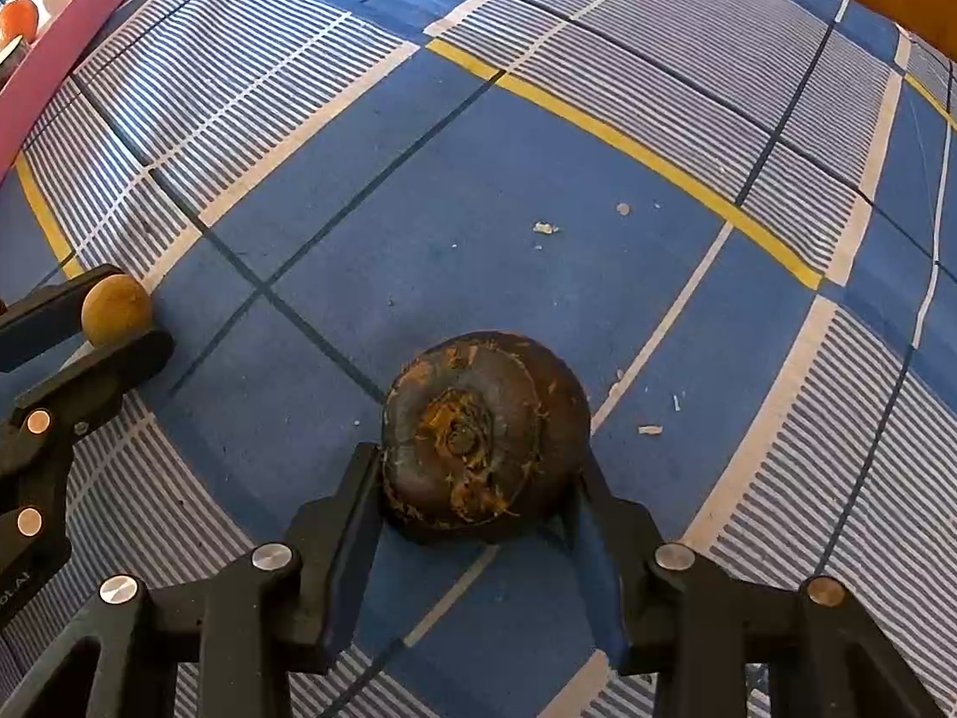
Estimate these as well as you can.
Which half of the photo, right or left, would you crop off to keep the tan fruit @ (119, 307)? Right.
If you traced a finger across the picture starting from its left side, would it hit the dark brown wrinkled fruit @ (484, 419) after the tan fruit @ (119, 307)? Yes.
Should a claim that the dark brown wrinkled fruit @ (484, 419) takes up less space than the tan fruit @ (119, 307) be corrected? Yes.
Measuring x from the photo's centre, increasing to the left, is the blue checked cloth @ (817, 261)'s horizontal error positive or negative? Negative.
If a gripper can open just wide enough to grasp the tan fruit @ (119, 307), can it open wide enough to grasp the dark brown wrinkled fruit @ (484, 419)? No.
